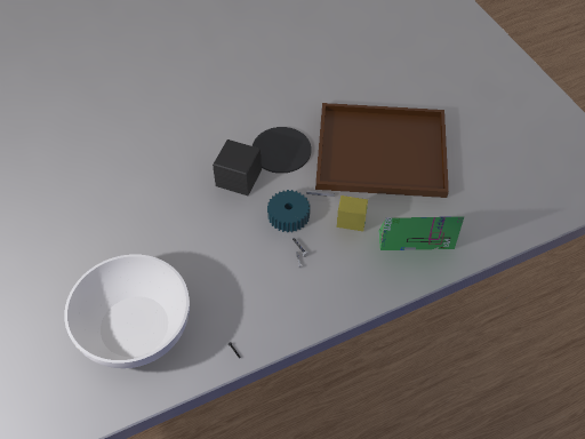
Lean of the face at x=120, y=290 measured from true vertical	48°
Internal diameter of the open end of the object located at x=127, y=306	142 mm
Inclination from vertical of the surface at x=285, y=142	90°
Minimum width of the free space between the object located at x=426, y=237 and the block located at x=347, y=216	20 mm
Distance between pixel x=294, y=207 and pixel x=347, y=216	76 mm
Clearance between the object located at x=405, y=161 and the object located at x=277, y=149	11 mm
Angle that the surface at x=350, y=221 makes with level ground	90°
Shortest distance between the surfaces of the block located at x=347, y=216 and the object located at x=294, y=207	39 mm
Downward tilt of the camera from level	54°
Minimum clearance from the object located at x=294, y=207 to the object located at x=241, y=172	37 mm
